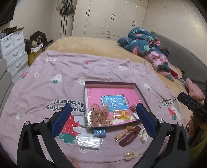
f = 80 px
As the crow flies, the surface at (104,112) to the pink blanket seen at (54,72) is 14 inches.
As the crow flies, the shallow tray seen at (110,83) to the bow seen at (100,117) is 8 inches.
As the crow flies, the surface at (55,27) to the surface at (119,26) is 94 inches.
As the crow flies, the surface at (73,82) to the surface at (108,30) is 99 inches.
